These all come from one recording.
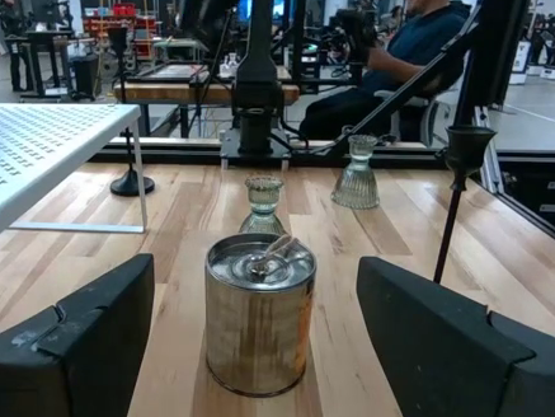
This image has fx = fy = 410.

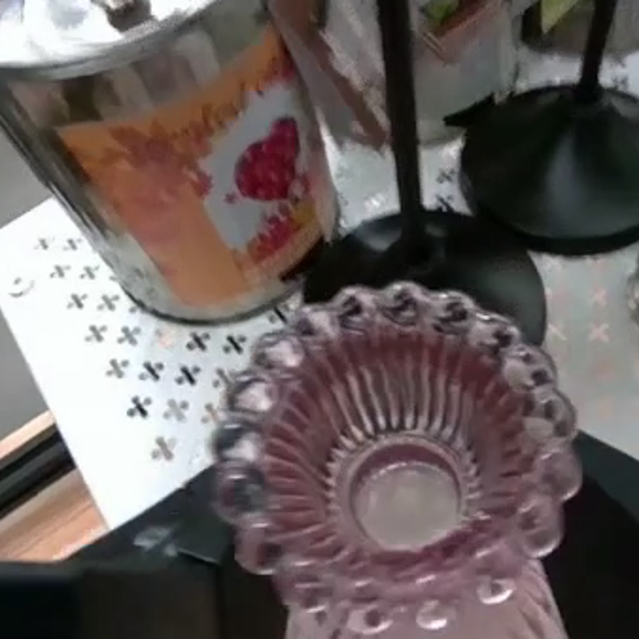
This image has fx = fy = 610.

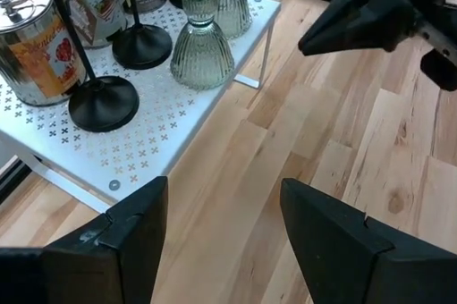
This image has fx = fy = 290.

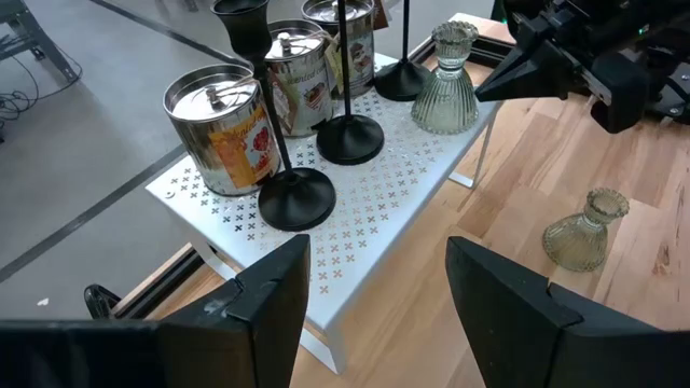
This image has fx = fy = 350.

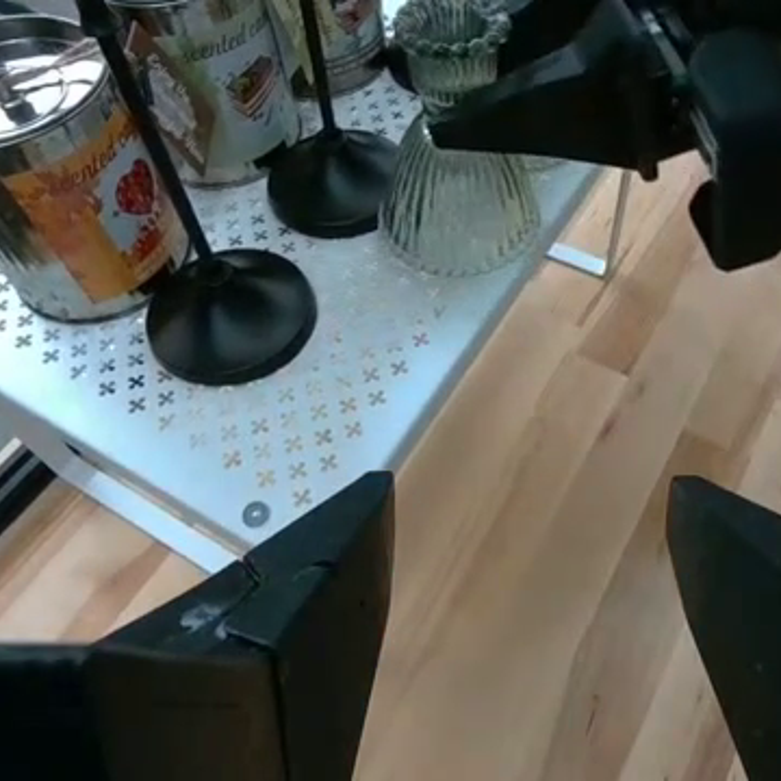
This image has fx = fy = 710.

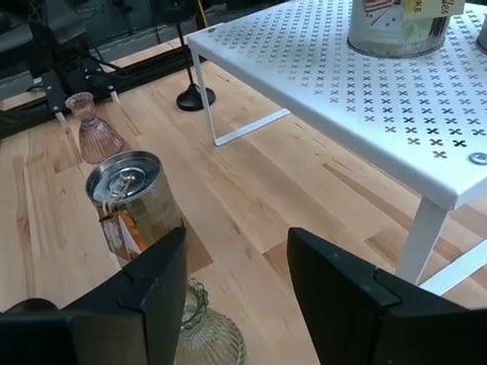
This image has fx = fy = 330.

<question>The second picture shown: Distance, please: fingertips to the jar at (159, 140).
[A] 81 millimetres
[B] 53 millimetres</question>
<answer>A</answer>
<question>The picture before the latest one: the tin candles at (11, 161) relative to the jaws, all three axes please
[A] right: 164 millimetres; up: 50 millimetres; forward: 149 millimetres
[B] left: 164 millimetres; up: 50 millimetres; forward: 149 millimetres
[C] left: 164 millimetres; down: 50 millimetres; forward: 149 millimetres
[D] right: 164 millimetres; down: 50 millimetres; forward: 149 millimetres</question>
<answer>B</answer>
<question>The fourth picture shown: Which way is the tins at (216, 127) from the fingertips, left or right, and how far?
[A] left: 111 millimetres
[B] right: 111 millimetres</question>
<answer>A</answer>
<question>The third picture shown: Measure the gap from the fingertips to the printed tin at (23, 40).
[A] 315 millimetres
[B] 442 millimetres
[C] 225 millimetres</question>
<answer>C</answer>
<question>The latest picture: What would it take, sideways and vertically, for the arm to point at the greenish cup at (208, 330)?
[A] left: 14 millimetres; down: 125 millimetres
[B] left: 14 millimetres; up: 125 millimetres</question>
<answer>A</answer>
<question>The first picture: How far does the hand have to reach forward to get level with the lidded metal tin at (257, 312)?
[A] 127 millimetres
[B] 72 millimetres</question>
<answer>A</answer>
